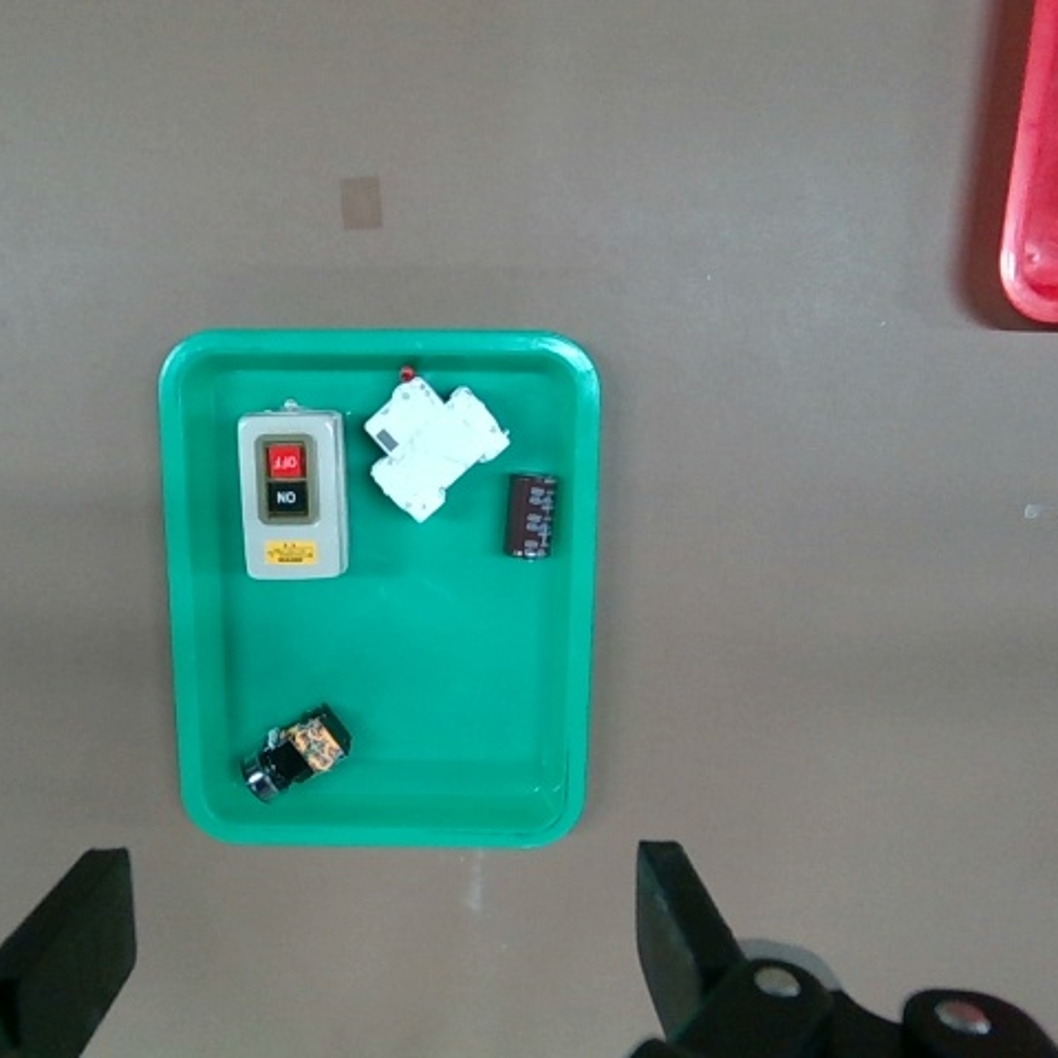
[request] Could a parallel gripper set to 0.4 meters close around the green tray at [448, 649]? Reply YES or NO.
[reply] YES
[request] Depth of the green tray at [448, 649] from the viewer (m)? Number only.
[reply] 0.563
